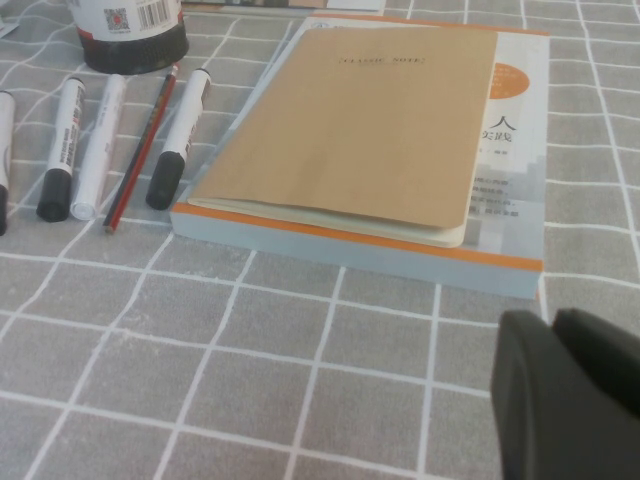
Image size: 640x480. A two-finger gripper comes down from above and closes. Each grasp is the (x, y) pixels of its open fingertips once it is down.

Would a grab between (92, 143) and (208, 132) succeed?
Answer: No

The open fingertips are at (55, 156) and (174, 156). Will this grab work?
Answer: No

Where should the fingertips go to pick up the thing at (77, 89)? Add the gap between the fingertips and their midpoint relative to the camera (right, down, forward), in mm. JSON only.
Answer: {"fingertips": [[38, 146], [134, 138]], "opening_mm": 59, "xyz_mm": [-142, -66, 384]}

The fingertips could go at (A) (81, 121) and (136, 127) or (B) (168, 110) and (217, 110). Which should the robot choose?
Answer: B

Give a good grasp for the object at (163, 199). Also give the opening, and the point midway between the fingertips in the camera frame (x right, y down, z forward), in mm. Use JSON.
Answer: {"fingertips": [[157, 137], [213, 138]], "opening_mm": 36, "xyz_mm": [-81, -69, 386]}

